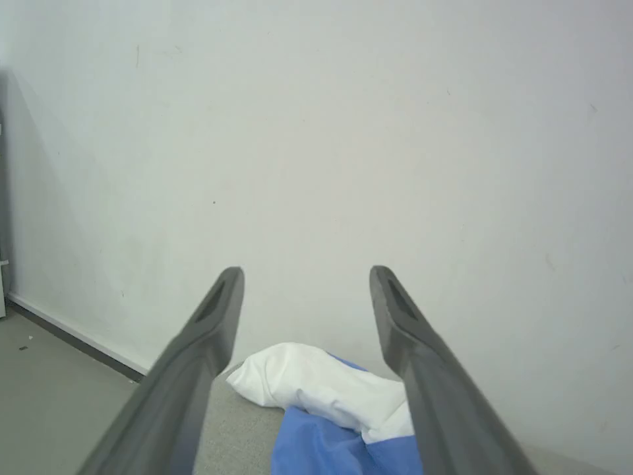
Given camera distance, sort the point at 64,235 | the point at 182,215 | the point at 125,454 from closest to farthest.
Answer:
the point at 125,454 → the point at 182,215 → the point at 64,235

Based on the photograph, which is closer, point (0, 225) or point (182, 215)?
point (182, 215)

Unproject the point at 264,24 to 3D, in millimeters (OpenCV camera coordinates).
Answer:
(-101, -406, 609)

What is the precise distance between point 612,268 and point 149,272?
95.5 centimetres

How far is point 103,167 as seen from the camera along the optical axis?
877mm

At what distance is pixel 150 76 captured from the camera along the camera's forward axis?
747mm

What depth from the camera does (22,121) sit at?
1.023 meters

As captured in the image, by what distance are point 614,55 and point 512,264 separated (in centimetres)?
31.2

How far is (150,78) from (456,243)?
0.754 meters

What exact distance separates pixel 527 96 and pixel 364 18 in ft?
0.941

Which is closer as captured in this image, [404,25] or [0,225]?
[404,25]

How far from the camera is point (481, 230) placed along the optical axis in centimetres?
51.1

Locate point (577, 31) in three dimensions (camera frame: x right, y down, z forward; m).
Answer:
(0.351, -0.277, 0.416)

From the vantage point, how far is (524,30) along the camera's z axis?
1.448 feet

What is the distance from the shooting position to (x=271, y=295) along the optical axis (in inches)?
27.87

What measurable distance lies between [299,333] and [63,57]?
99.4 cm

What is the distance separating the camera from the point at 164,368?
0.224ft

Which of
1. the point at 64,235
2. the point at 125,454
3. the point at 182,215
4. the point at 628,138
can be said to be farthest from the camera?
the point at 64,235

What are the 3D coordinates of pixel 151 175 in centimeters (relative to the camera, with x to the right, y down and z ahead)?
(-40.8, -15.1, 80.1)

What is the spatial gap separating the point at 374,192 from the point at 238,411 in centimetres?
39.1

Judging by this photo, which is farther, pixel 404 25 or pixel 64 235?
pixel 64 235

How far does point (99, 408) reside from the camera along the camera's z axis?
89.2 cm

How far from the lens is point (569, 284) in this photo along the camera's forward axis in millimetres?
471
